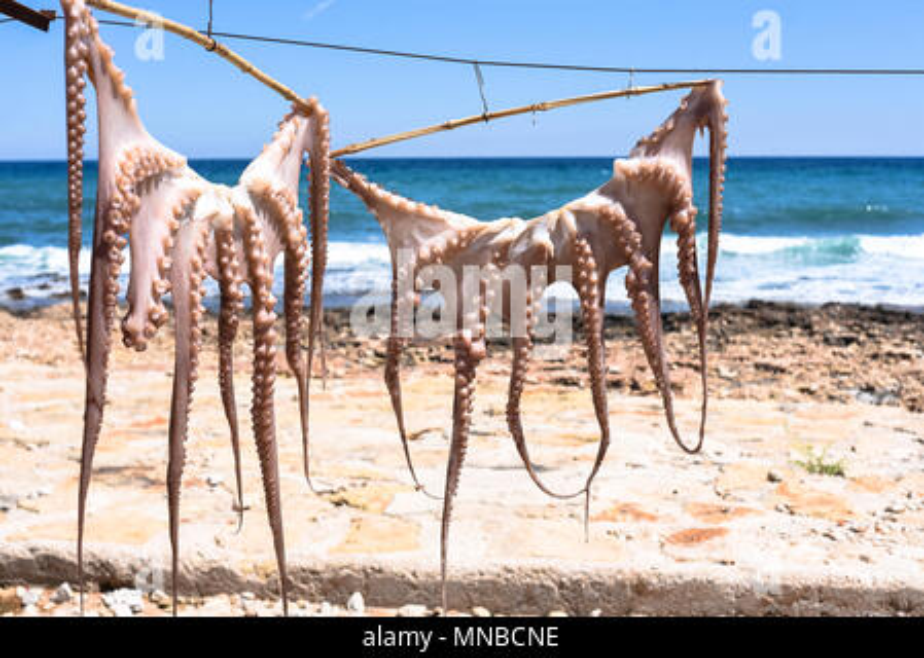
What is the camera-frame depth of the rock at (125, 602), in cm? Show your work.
Edges: (102, 601), (144, 601)
True size across the line of sight ≈ 13.7 cm
Size in pixels = 144 − 102 = 42 px
Focal length ≈ 920 px
Distance from the camera = focal length × true size / size in pixels = 920 × 13.7 / 42 = 300.1 cm
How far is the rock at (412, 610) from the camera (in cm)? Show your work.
Edges: (397, 610), (428, 611)
True size across the line of sight ≈ 9.9 cm
Size in pixels = √((428 − 397)² + (611 − 610)²) = 31 px
Distance from the camera = focal length × true size / size in pixels = 920 × 9.9 / 31 = 293.8 cm
